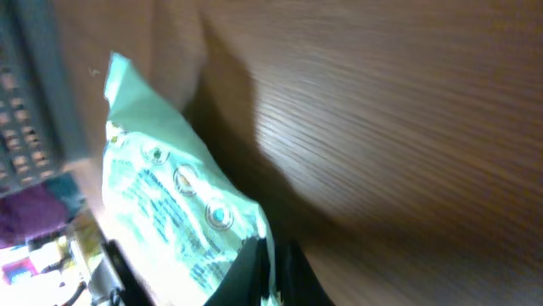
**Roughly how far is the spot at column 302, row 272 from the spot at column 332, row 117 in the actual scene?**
40 millimetres

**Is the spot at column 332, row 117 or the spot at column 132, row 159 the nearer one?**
the spot at column 332, row 117

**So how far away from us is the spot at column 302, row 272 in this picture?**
68 millimetres

